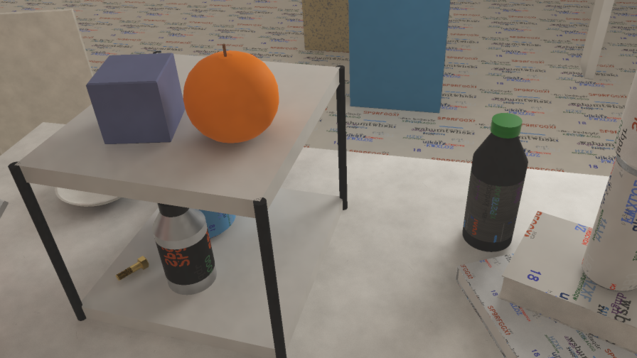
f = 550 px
the cube seen at column 137, row 98 z distance from camera - 466 mm.
depth at the bolt seen at column 134, row 268 - 608 mm.
farther target (the bottle seen at column 184, row 248, the point at column 448, row 106) - The point at column 448, row 106.
depth of the point at column 61, row 150 - 489 mm.
